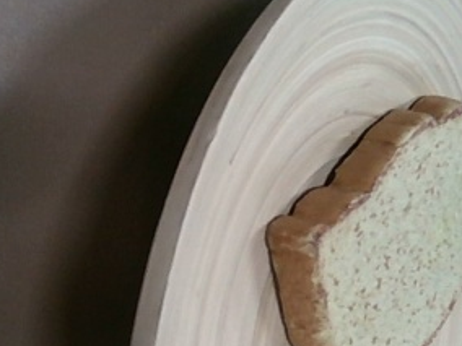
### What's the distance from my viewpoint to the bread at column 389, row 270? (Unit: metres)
approx. 0.245 metres

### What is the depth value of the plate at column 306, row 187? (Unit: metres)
approx. 0.223 metres

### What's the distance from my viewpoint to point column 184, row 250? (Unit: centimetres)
approx. 14.8 centimetres

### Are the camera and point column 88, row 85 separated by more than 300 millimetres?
no

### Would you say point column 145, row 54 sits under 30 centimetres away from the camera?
yes

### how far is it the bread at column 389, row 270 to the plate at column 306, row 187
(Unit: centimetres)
approx. 5.2 centimetres

